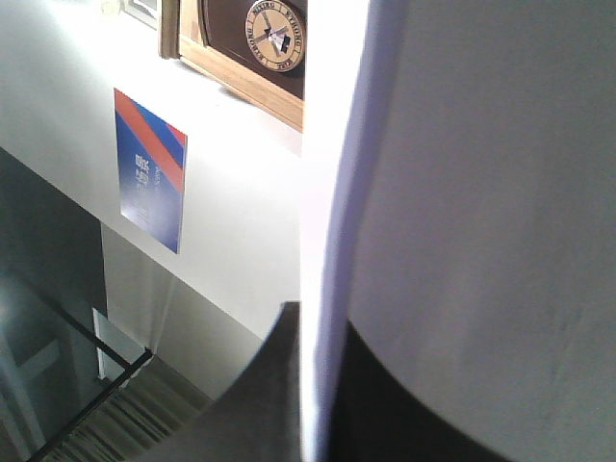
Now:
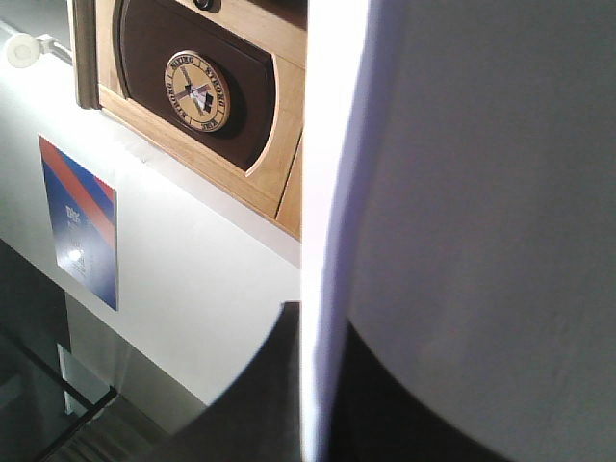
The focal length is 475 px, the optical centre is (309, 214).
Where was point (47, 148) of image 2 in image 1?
[121, 100]
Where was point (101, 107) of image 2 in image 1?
[180, 56]
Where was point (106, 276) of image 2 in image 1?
[169, 221]
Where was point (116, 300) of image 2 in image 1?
[178, 243]
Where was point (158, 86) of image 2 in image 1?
[238, 31]
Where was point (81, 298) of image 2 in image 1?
[141, 245]
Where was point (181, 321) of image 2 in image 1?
[241, 258]
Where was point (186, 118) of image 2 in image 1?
[263, 60]
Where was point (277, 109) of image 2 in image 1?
hidden
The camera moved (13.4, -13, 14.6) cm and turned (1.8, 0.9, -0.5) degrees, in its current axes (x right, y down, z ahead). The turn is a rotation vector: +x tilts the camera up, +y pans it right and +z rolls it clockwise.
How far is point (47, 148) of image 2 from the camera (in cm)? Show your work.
Match in image 1: (121, 100)
Lens distortion: small
Corrected for the turn = (121, 100) rotated by (-1.8, -0.9, 0.5) degrees = (115, 113)
Disparity in x = 115 - 47 = 68 px
Pixels from centre = 115 - 309 = -194 px
Depth = (focal length × move right - pixels from centre × move ahead) / disparity = (475 × 13.4 - (-194) × 14.6) / 68 = (6365 - (-2832.4)) / 68 = 9197.4 / 68 = 135.3 cm
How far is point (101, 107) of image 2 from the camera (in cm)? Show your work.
Match in image 1: (180, 56)
Lens distortion: small
Corrected for the turn = (180, 56) rotated by (-1.8, -0.9, 0.5) degrees = (175, 71)
Disparity in x = 175 - 101 = 74 px
Pixels from centre = 175 - 309 = -134 px
Depth = (focal length × move right - pixels from centre × move ahead) / disparity = (475 × 13.4 - (-134) × 14.6) / 74 = (6365 - (-1956.4)) / 74 = 8321.4 / 74 = 112.5 cm
